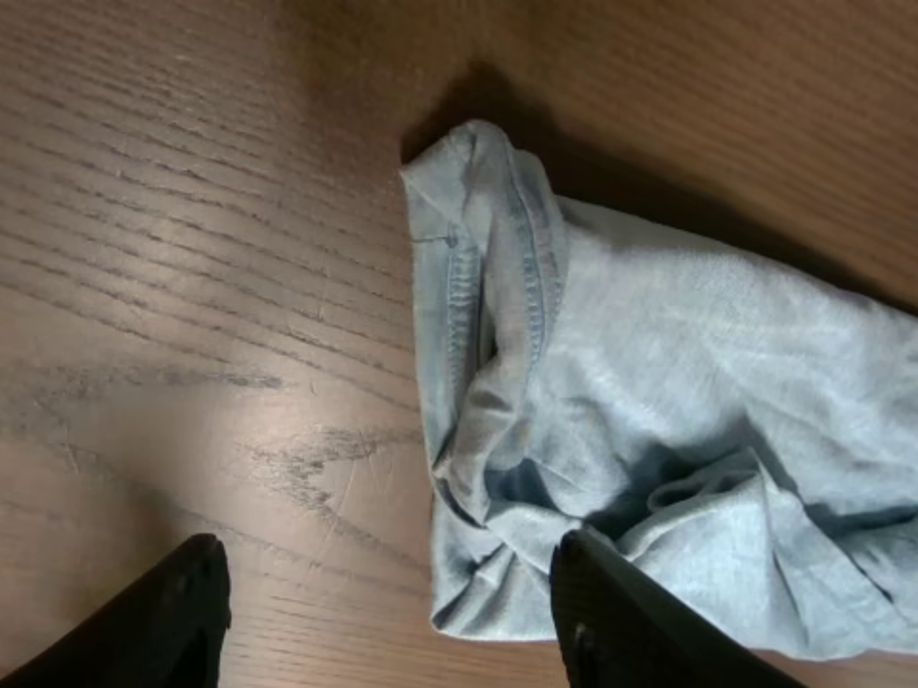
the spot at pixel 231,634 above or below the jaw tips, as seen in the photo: below
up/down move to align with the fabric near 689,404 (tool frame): down by 0.039 metres
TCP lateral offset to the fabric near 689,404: right by 0.102 metres
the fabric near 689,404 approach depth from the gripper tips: 0.109 metres
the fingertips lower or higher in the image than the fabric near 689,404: lower
